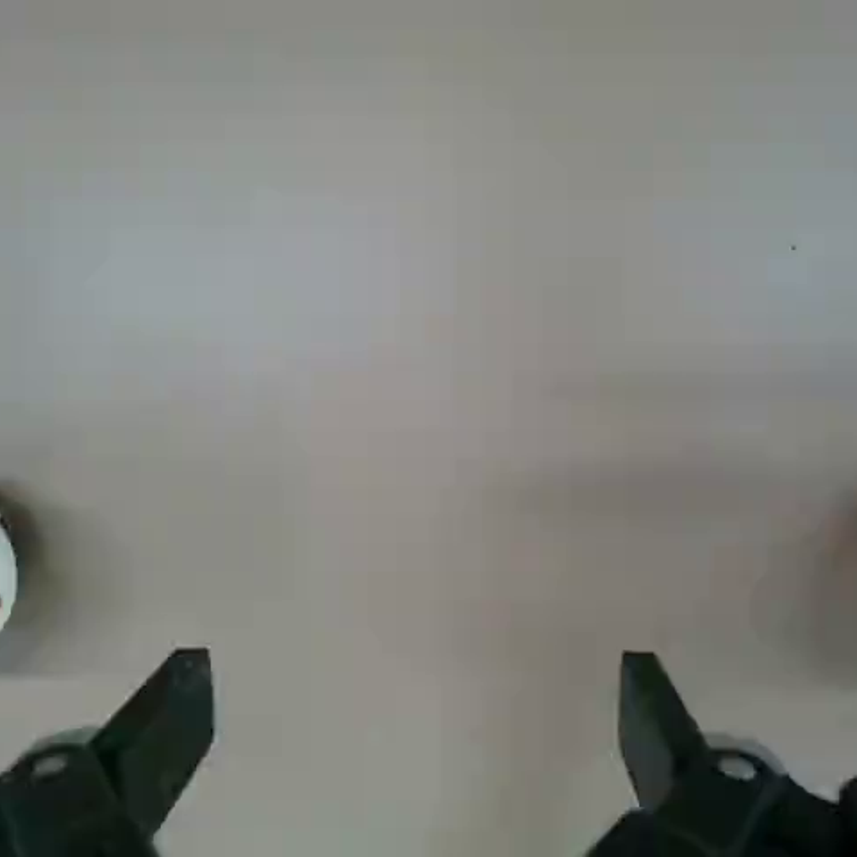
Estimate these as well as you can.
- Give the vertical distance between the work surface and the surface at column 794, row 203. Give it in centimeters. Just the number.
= 0
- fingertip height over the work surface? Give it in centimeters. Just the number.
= 46
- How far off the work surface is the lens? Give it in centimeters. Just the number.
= 61
